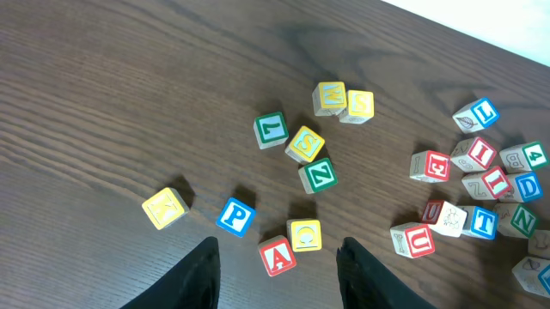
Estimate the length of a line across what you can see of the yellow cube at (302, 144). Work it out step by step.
Actual span ≈ 3.0 cm
Edge pixels: (294, 138), (317, 155)
Apparent span = √((317 − 294)² + (155 − 138)²) = 29 px
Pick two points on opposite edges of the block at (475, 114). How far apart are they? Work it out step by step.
Actual span ≈ 3.4 cm
Edge pixels: (468, 104), (484, 128)
Apparent span = √((484 − 468)² + (128 − 104)²) = 29 px
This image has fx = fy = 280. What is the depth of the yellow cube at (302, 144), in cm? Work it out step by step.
Depth = focal length × actual span ÷ apparent span = 280 × 3.0 ÷ 29 = 29.0 cm
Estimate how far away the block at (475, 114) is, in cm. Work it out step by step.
Depth = focal length × actual span ÷ apparent span = 280 × 3.4 ÷ 29 = 32.8 cm
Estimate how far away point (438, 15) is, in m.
0.379
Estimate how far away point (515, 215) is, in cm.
31.6
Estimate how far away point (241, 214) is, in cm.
27.6
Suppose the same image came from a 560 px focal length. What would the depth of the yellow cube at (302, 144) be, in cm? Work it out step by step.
Depth = focal length × actual span ÷ apparent span = 560 × 3.0 ÷ 29 = 57.9 cm
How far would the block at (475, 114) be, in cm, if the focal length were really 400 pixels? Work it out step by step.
Depth = focal length × actual span ÷ apparent span = 400 × 3.4 ÷ 29 = 46.9 cm
